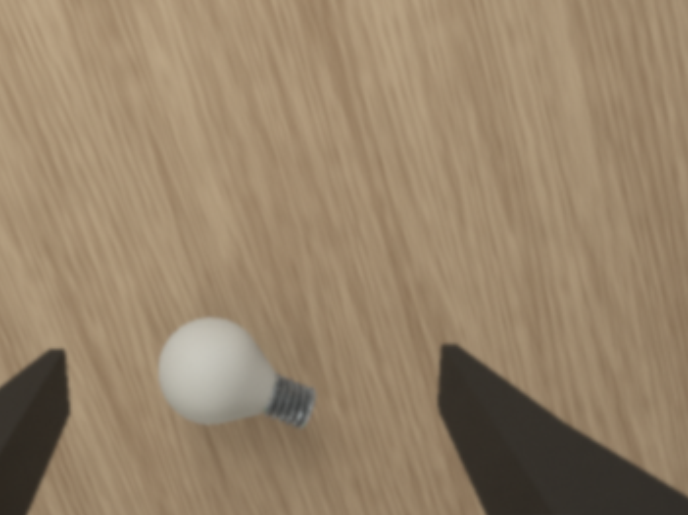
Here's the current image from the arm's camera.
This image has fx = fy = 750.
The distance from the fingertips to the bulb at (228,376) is 4 inches.
